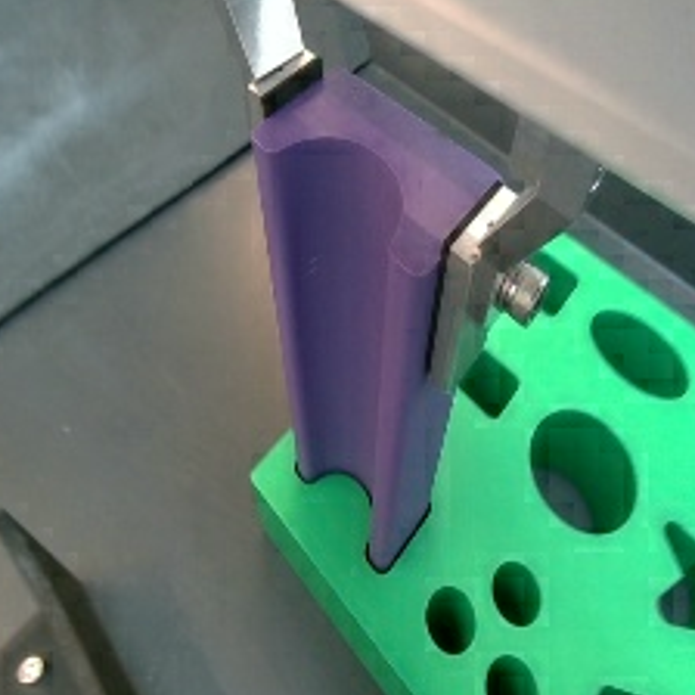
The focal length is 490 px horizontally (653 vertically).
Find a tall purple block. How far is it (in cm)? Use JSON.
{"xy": [364, 200], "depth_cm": 12.6}
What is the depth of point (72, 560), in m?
0.270
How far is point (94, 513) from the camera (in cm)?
28.1
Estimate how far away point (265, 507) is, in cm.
24.4
